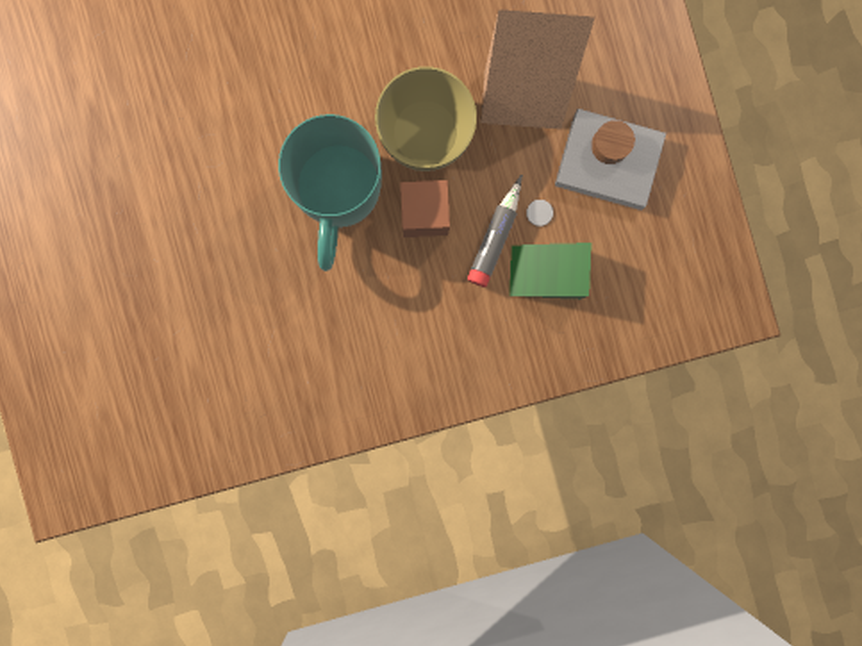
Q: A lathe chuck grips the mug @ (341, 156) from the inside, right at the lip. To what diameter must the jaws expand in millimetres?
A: 76
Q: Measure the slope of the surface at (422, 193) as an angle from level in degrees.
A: 0
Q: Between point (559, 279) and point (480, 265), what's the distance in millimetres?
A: 66
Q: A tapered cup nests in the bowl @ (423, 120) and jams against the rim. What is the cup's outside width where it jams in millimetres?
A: 78
